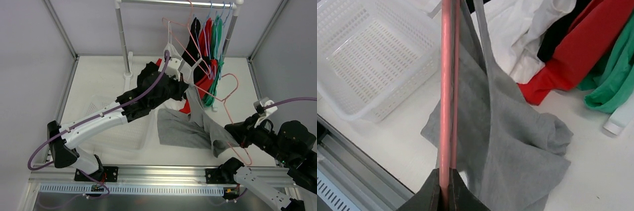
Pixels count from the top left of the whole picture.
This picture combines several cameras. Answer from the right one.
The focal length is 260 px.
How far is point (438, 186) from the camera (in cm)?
11.1
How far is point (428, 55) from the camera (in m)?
0.486
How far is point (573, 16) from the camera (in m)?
0.399
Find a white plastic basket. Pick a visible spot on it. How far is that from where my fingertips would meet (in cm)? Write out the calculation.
Where the fingertips would meet: pixel (444, 173), depth ≈ 14.9 cm
White plastic basket: pixel (360, 47), depth ≈ 67.5 cm
Forward = object depth − fingertip depth = 67.5 − 14.9 = 52.6 cm
Right of the fingertips ≈ -22.4 cm
Down from the fingertips ≈ -26.9 cm
Total distance = √(forward² + right² + down²) = √(52.6² + (-22.4)² + (-26.9)²) = 63.2 cm
